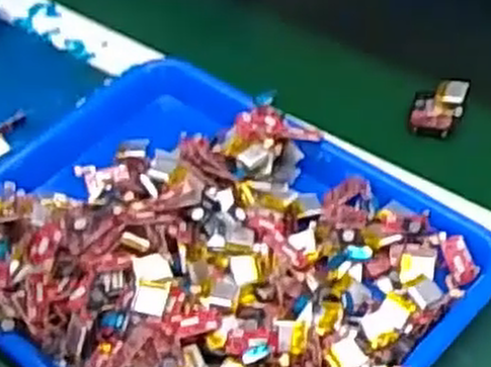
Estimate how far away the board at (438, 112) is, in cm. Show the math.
Endpoints: (409, 109), (465, 109)
True size ≈ 4.3 cm
Size in pixels = 465 − 409 = 56 px
Focal length ≈ 800 px
Depth = focal length × true size / size in pixels = 800 × 4.3 / 56 = 61.4 cm
